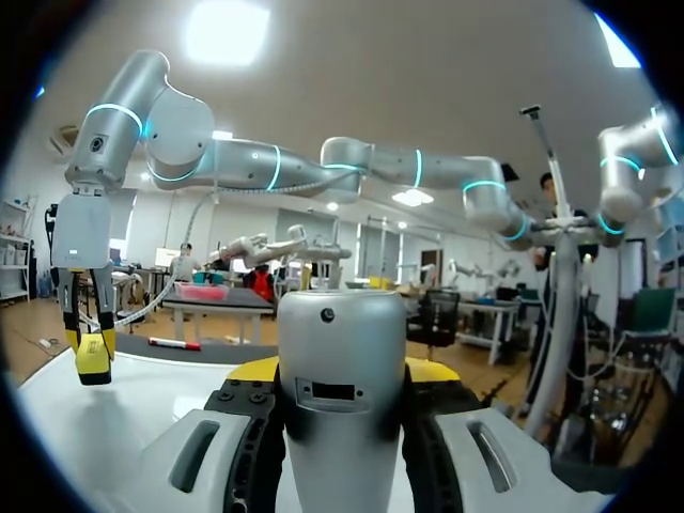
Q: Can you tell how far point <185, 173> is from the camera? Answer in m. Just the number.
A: 0.25
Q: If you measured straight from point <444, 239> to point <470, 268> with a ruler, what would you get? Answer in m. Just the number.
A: 1.37
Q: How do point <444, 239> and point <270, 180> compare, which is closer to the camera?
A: point <270, 180>
